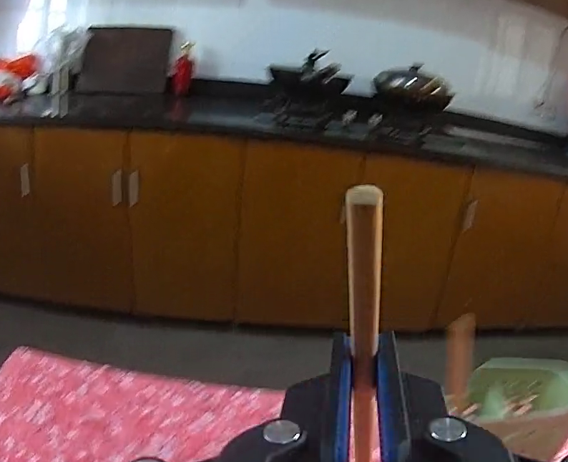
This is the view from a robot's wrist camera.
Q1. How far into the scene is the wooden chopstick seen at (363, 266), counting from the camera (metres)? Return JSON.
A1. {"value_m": 0.09}

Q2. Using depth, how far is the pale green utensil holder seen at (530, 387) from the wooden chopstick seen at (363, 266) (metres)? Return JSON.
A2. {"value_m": 0.31}

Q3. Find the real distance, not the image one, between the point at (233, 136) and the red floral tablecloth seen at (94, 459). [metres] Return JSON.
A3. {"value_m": 1.08}

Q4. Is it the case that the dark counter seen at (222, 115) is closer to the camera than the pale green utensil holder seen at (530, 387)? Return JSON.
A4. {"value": false}

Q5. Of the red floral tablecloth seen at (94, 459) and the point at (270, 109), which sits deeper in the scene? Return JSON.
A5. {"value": "point at (270, 109)"}

